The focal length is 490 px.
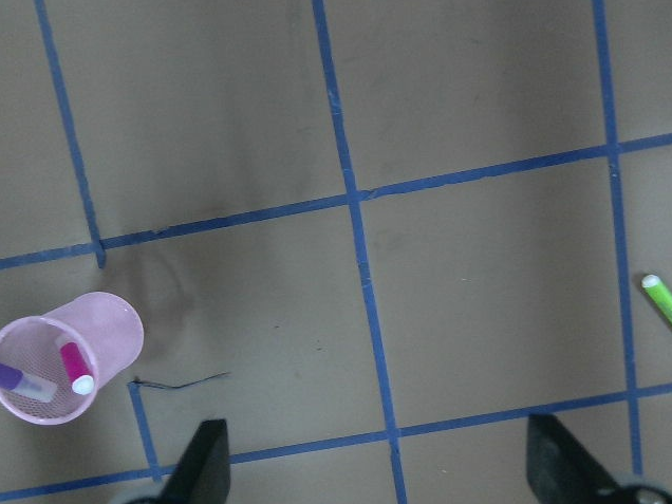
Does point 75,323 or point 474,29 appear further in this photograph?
point 474,29

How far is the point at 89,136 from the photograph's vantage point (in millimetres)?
453

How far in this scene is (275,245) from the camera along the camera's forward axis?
1.521ft

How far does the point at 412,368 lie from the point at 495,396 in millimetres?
86

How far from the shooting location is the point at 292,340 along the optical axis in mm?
478

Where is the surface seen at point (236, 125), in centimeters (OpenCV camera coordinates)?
(-9.1, -11.5, 44.7)

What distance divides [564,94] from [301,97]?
9.19 inches

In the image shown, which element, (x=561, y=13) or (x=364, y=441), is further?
(x=364, y=441)

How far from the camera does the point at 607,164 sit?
1.451ft

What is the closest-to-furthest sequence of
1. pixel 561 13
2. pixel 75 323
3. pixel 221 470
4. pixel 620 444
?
pixel 221 470 → pixel 75 323 → pixel 561 13 → pixel 620 444

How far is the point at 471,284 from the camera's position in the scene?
46.4 centimetres

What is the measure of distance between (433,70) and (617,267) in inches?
9.85

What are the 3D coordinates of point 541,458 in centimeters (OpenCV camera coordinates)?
(5.6, 5.6, 13.4)

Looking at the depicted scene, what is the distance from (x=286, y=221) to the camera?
0.46 metres

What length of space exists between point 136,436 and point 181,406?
58 mm

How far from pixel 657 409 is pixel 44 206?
623mm

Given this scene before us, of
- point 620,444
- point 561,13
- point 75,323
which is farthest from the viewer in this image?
point 620,444

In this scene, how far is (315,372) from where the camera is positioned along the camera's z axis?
0.48 m

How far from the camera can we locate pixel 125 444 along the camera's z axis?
1.645ft

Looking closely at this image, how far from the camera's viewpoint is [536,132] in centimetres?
44.0

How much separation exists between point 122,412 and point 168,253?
17.3cm

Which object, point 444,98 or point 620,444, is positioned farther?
point 620,444

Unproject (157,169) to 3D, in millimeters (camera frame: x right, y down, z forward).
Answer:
(-165, -76, 455)
